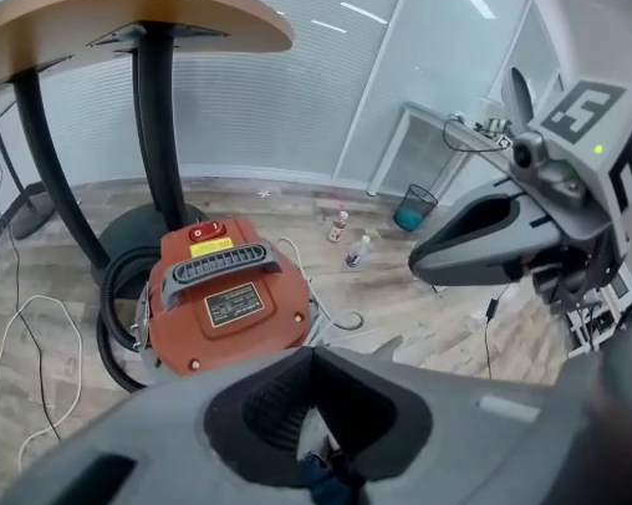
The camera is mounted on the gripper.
**Question:** Compute the depth of the point at (345,147) in camera coordinates.
**Answer:** 1192 mm

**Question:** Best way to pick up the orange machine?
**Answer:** Lift it by the grey top handle.

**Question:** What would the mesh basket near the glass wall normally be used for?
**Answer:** It's normally used for collecting trash.

**Question:** The point at (455,254) and the point at (312,202): which is further from the camera?
**Answer:** the point at (312,202)

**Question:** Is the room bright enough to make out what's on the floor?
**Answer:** Yes, the room is brightly lit and the floor items are easy to see.

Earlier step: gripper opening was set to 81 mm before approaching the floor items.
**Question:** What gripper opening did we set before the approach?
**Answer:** It was set to 81 mm.

